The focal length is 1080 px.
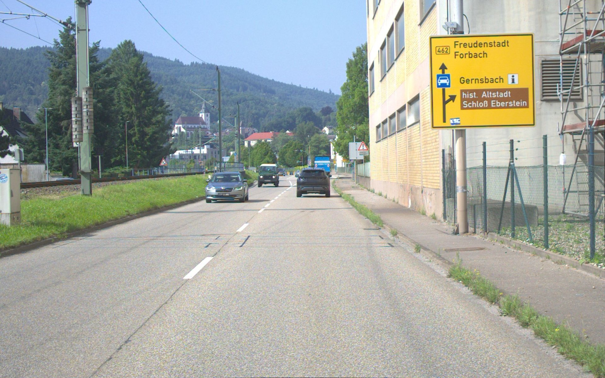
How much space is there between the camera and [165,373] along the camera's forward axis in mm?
8360

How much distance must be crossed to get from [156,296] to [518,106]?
11.9m

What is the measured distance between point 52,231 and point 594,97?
14.2 m

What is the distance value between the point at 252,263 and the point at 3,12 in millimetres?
23699

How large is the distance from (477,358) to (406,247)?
12628 millimetres

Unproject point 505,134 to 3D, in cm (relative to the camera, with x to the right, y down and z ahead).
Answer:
(535, -132, 2819)

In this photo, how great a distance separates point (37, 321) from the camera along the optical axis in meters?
11.3

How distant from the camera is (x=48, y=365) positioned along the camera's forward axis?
877 cm

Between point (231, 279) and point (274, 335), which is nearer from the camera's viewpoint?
point (274, 335)

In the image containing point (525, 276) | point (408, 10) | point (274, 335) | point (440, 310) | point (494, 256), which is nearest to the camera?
point (274, 335)

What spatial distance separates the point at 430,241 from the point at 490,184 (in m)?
6.34

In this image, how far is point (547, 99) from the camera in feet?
75.7

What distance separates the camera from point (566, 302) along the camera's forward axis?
39.0 feet

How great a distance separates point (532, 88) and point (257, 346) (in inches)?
581

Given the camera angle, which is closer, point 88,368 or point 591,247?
point 88,368

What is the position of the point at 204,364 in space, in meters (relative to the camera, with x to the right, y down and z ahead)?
(-0.78, 1.45, 8.80)

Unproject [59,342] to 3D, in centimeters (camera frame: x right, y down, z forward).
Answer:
(-222, 144, 991)

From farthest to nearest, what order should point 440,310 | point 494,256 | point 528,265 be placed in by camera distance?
point 494,256
point 528,265
point 440,310

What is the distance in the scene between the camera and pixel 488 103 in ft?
75.5

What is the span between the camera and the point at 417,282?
1513 centimetres

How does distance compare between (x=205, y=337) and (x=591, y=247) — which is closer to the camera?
(x=205, y=337)

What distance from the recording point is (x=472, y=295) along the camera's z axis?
1372cm

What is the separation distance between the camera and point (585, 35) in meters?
28.1
